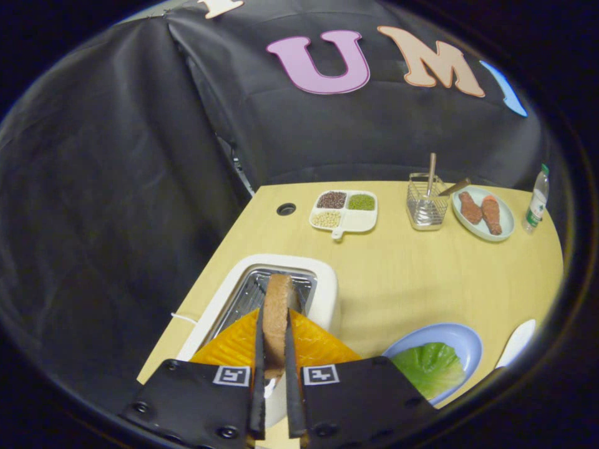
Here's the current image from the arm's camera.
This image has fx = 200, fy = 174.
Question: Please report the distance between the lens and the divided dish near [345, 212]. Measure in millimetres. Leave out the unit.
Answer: 497

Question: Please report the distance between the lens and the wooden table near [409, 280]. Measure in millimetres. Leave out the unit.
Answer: 328

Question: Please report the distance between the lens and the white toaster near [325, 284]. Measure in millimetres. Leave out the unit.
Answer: 179

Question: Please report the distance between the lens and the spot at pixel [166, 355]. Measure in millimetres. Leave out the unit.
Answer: 264

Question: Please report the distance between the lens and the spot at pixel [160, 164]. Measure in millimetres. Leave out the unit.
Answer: 448

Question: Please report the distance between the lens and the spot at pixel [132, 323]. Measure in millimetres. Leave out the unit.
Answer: 356

